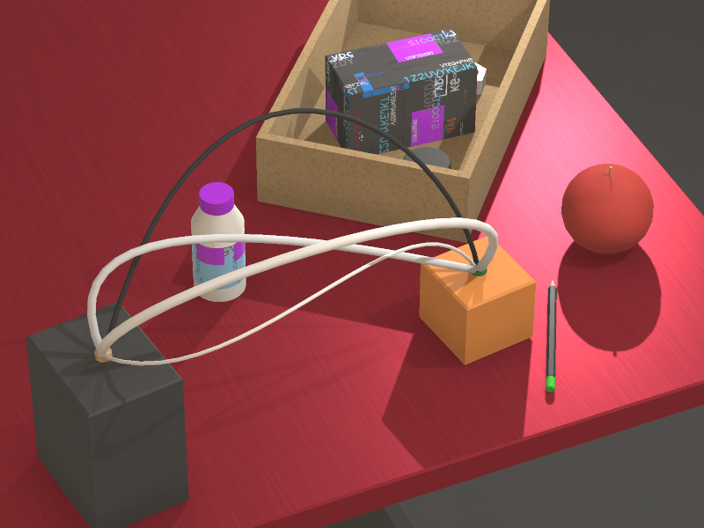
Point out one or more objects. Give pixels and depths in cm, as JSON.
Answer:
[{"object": "box", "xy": [402, 91], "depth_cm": 256.1}]

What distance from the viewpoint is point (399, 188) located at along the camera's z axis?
8.172 ft

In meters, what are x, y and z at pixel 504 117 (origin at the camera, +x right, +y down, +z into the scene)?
(0.142, -0.136, 2.569)

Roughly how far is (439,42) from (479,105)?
0.289ft

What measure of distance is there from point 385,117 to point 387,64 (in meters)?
0.05

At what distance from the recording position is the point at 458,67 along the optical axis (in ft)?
8.44

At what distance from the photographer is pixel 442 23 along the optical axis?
2.73m

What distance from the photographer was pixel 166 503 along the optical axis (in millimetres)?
2248

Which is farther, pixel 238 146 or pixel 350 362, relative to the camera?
pixel 238 146

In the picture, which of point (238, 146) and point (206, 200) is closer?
point (206, 200)

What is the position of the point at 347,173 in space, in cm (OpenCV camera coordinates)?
(-0.4, -8.1, 249.8)

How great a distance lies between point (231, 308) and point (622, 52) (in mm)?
1420

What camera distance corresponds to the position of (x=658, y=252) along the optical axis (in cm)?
249.9

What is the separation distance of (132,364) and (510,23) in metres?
0.69

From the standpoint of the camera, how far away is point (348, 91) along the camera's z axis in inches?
100.20

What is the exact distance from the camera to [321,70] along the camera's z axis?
2654 millimetres

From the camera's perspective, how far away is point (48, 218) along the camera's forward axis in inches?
99.67
